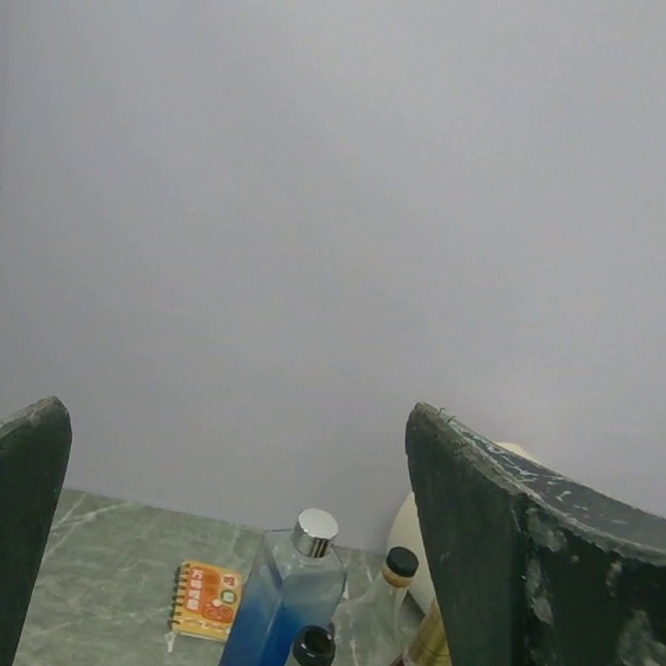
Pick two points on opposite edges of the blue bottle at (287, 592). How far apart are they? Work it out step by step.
Physical span ≈ 7.7 cm
Endpoints: (247, 579), (335, 609)
Span in the image = √((335 − 247)² + (609 − 579)²) = 93 px
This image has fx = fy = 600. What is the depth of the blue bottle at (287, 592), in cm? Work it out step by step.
Distance from the camera = focal length × physical span / span in the image = 600 × 7.7 / 93 = 49.7 cm
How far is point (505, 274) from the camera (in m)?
0.72
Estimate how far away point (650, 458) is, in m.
0.82
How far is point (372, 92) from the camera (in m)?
0.64
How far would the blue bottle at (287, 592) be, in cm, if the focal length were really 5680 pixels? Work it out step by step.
Distance from the camera = focal length × physical span / span in the image = 5680 × 7.7 / 93 = 470.3 cm
